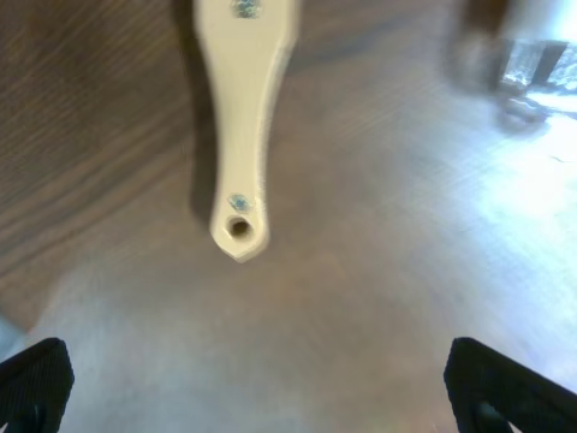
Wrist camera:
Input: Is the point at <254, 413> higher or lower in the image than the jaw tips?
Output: lower
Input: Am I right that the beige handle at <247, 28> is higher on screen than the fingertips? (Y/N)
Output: Y
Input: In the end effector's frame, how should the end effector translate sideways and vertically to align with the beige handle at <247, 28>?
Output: left 2 mm; up 74 mm
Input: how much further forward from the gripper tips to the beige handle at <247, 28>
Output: ~83 mm
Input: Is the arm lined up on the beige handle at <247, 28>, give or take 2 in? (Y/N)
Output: N
